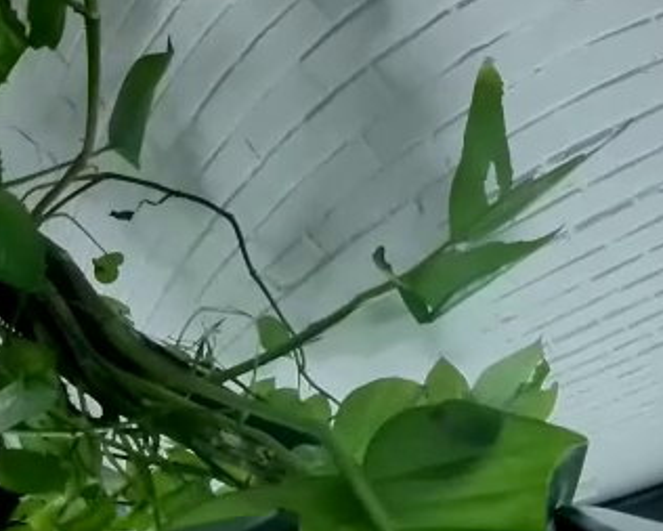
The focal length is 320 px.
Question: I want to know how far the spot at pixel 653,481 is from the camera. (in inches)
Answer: ~37.7 inches.

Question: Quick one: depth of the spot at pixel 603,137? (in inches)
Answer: ~15.3 inches.

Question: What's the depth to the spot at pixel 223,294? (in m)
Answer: ~0.723 metres.

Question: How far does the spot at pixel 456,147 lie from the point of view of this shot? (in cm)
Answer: ~46.8 centimetres.

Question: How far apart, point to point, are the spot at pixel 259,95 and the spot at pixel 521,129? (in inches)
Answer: ~15.3 inches.

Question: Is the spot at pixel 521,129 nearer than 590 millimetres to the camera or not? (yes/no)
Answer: Yes.

